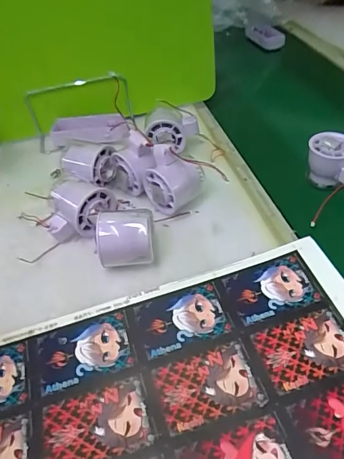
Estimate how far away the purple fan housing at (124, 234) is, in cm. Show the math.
Edge pixels: (94, 237), (153, 237)
Actual size ≈ 6.1 cm
Size in pixels = 153 − 94 = 59 px
Focal length ≈ 400 px
Distance = focal length × actual size / size in pixels = 400 × 6.1 / 59 = 41.4 cm
